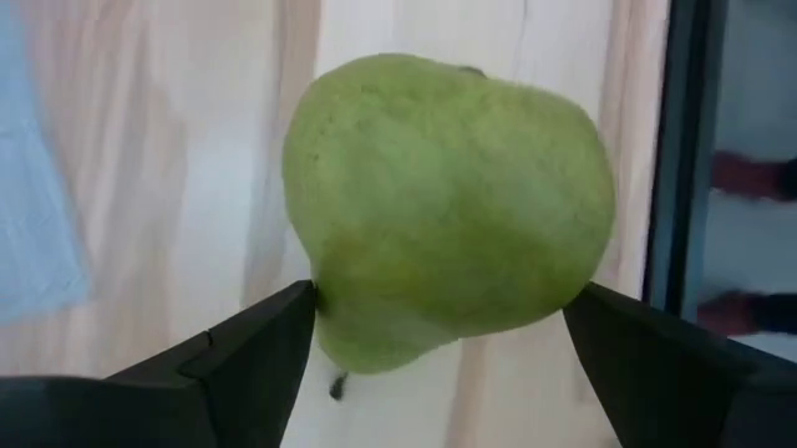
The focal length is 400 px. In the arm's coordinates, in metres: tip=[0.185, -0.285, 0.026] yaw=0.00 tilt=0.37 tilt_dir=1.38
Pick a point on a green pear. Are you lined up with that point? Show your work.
Green pear: pixel (450, 204)
Spot straight below the gripper: (439, 298)
Offset right in the picture ≈ -0.004 m
Offset up in the picture ≈ 0.023 m
Picture right, in the arm's axes = (cos(yaw), sin(yaw)) = (cos(0.00), sin(0.00)) = (1.000, 0.000)
Picture up, in the arm's axes = (-sin(yaw), cos(yaw)) = (0.000, 1.000)
Move = offset right * picture right + offset up * picture up = -0.004 * (1.000, 0.000) + 0.023 * (0.000, 1.000) = (-0.004, 0.023) m
Goal = tip + move = (0.185, -0.285) + (-0.004, 0.023) = (0.181, -0.262) m
Length of the move = sqrt((-0.004)^2 + 0.023^2) = 0.023 m
Lined up (within 0.02 m)? 0.023 >= 0.02, so no
